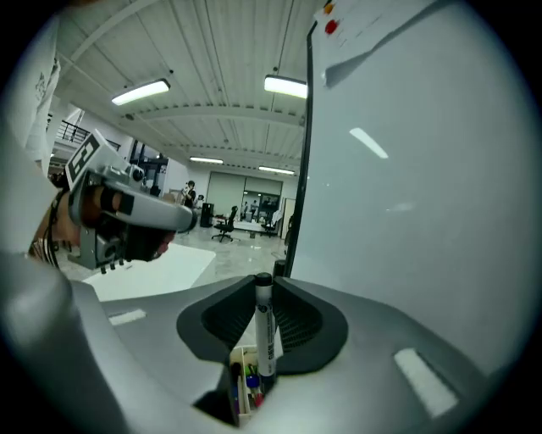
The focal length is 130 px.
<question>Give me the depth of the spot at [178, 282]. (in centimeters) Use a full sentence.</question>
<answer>The spot at [178, 282] appears at a camera distance of 83.7 centimeters.</answer>
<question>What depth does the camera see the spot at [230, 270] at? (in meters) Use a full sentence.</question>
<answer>From the viewpoint of this photo, the spot at [230, 270] is 2.267 meters away.</answer>
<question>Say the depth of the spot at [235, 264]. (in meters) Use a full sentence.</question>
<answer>The spot at [235, 264] appears at a camera distance of 2.532 meters.</answer>
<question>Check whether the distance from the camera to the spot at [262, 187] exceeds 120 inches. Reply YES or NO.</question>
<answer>YES.</answer>
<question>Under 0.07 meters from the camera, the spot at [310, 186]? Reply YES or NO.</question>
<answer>NO.</answer>
